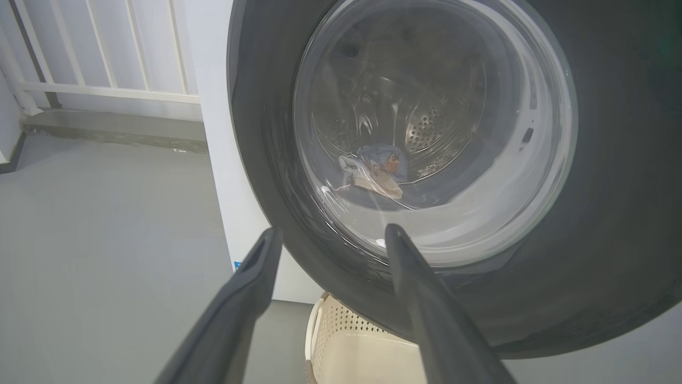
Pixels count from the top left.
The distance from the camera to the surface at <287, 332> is 0.551 metres.
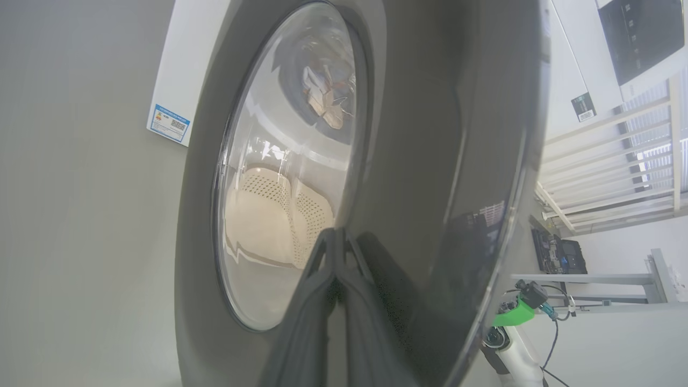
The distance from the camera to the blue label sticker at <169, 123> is 0.548 metres.
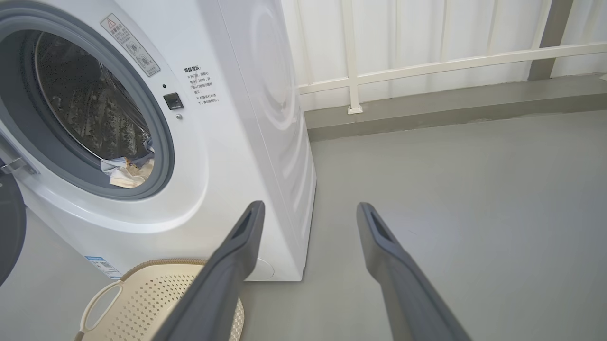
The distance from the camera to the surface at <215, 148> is 0.334 metres.
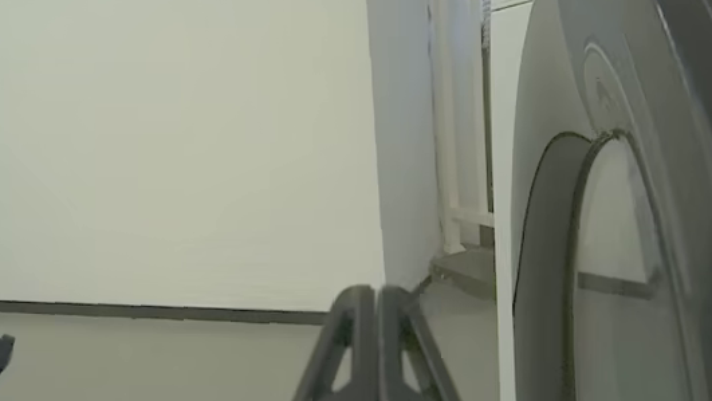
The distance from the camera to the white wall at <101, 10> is 1.589 metres.
